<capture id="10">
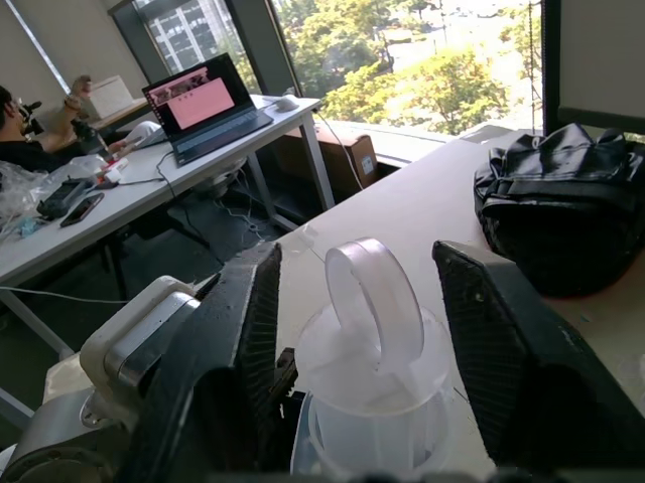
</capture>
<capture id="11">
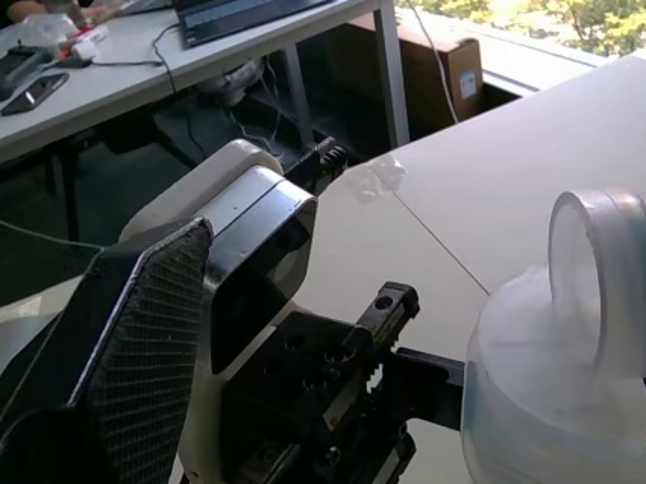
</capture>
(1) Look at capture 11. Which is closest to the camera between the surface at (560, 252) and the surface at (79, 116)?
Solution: the surface at (560, 252)
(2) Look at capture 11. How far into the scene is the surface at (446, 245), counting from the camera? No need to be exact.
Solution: 525 mm
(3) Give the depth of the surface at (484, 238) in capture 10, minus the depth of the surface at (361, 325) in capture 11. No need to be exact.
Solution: 336 mm
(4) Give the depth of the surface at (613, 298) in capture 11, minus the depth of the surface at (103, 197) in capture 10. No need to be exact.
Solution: -928 mm
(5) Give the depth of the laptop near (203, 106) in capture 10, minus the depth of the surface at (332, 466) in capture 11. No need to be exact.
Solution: 910 mm
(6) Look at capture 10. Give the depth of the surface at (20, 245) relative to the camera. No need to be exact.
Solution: 953 mm
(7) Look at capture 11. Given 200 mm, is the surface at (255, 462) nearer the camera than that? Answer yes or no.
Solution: yes
